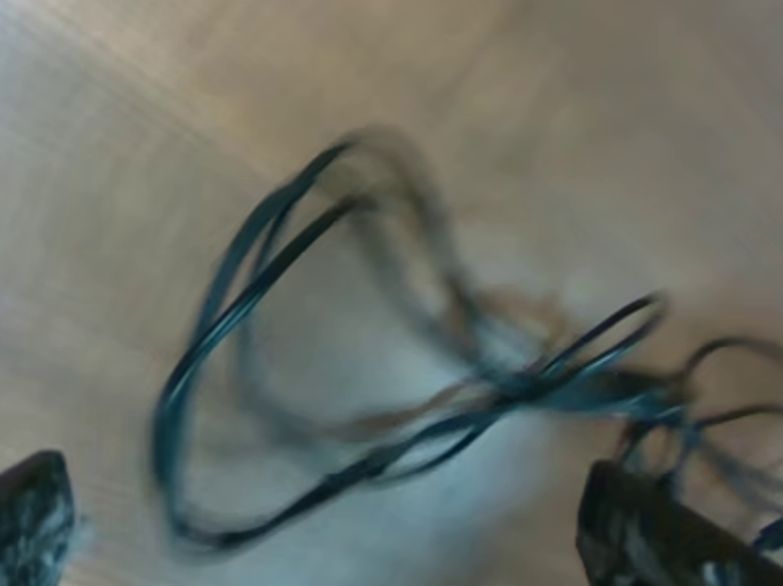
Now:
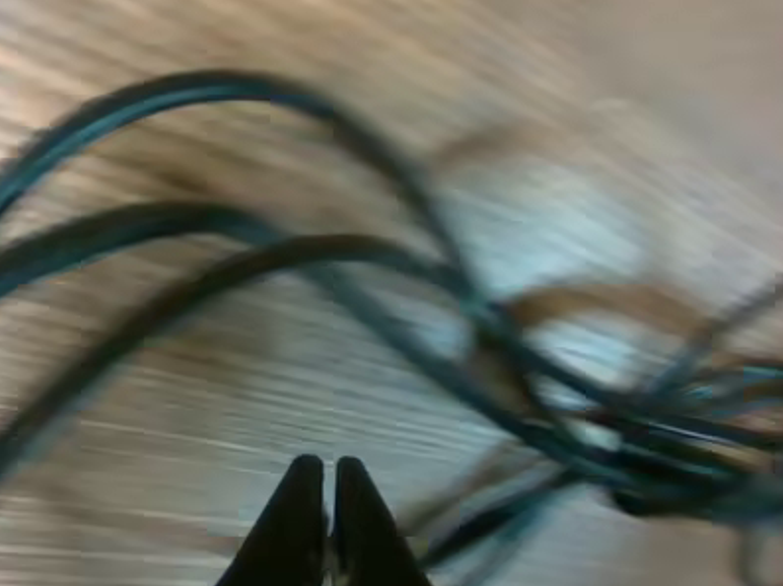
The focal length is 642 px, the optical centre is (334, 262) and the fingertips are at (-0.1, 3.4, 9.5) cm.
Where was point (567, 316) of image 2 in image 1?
[503, 312]
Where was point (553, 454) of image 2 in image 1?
[488, 377]
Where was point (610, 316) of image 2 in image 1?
[527, 319]
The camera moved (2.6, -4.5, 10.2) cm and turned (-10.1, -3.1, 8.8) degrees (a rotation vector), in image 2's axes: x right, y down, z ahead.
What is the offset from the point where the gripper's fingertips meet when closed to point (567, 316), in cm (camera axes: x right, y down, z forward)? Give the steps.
In image 1: (503, 312)
Lens distortion: small
Without the rotation = (503, 312) rotated by (10.1, 3.1, -8.8) degrees = (539, 169)
Shift in y = 169 − 316 = -147 px
Pixels from centre = 169 − 262 = -93 px
Depth = (focal length × move down − pixels from centre × move ahead) ÷ shift = (642 × (-4.5) − (-93) × 10.2) ÷ (-147) = (-2889 − (-948.6)) ÷ (-147) = -1940.4 ÷ (-147) = 13.2 cm
Right of the camera = (x − centre x) × depth ÷ focal length = (567 − 334) × 13.2 ÷ 642 = 4.8 cm
Down from the camera = (y − centre y) × depth ÷ focal length = (316 − 262) × 13.2 ÷ 642 = 1.1 cm
Offset = (right, down, depth) − fingertips = (4.8, 1.1, 13.2) − (-0.1, 3.4, 9.5) = (4.9, -2.3, 3.7) cm
Would closing now pinch that exact spot? no
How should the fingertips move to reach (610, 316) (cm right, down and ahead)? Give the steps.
In image 1: (527, 319)
Lens distortion: small
Without the rotation = (527, 319) rotated by (10.1, 3.1, -8.8) degrees = (564, 172)
Shift in y = 172 − 316 = -144 px
Pixels from centre = 172 − 262 = -90 px
Depth = (focal length × move down − pixels from centre × move ahead) ÷ shift = (642 × (-4.5) − (-90) × 10.2) ÷ (-144) = (-2889 − (-918)) ÷ (-144) = -1971 ÷ (-144) = 13.7 cm
Right of the camera = (x − centre x) × depth ÷ focal length = (610 − 334) × 13.7 ÷ 642 = 5.9 cm
Down from the camera = (y − centre y) × depth ÷ focal length = (316 − 262) × 13.7 ÷ 642 = 1.2 cm
Offset = (right, down, depth) − fingertips = (5.9, 1.2, 13.7) − (-0.1, 3.4, 9.5) = (6.0, -2.2, 4.2) cm
Would closing now pinch that exact spot? no
